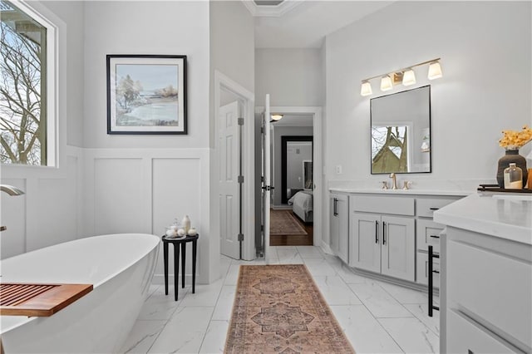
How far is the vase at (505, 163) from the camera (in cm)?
210.0
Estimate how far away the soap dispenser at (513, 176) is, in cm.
196.7
